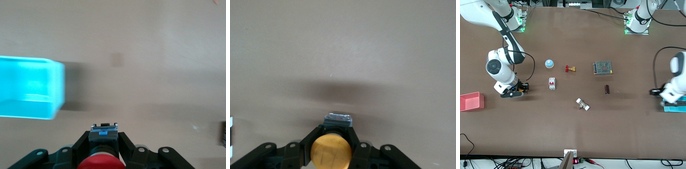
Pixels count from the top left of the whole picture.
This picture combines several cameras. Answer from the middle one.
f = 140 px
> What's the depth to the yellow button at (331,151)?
11.4 centimetres.
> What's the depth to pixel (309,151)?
10.6 centimetres.
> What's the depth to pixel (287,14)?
21.1 centimetres.
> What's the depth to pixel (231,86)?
22.3 centimetres.
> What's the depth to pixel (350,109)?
22.0 centimetres.
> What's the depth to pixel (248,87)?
22.3 centimetres.
